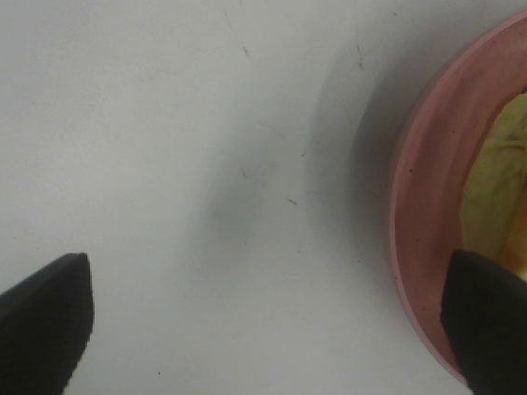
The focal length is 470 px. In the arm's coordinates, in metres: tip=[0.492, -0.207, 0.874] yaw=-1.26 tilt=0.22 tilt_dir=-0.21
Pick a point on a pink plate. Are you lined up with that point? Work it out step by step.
Pink plate: at (448, 124)
Spot straight below the gripper: (236, 183)
Error right in the picture: about 0.111 m
Error up in the picture: about 0.031 m
Picture right, in the arm's axes = (cos(yaw), sin(yaw)) = (cos(-1.26), sin(-1.26)) = (0.306, -0.952)
Picture up, in the arm's axes = (-sin(yaw), cos(yaw)) = (0.952, 0.306)
Move = error right * picture right + error up * picture up = 0.111 * (0.306, -0.952) + 0.031 * (0.952, 0.306) = (0.063, -0.096) m
New position = tip + move = (0.492, -0.207) + (0.063, -0.096) = (0.555, -0.303) m
Distance to move = sqrt(0.063^2 + (-0.096)^2) = 0.115 m
Lined up (within 0.02 m)? 0.115 >= 0.02, so no
